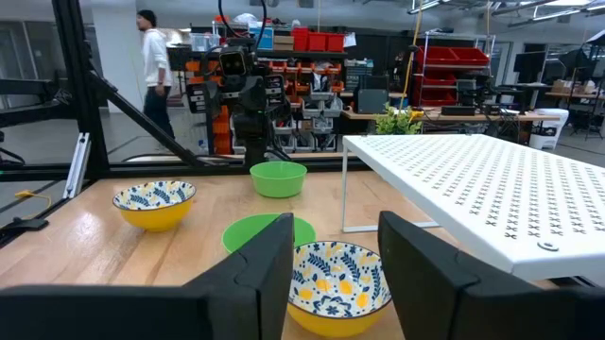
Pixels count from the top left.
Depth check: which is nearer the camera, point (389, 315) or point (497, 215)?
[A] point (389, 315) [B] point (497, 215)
B
